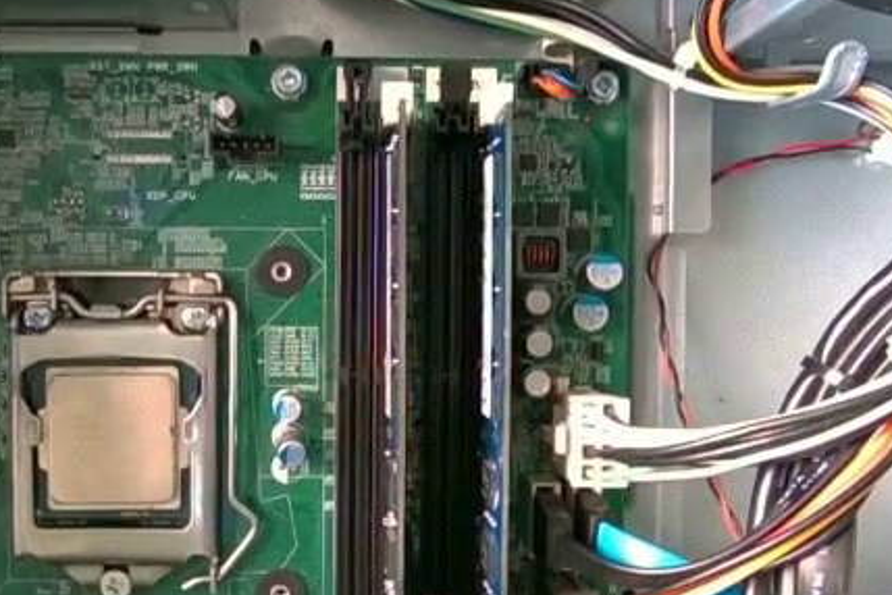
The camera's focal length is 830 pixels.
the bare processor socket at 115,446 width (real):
3.1 cm
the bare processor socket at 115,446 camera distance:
18.6 cm
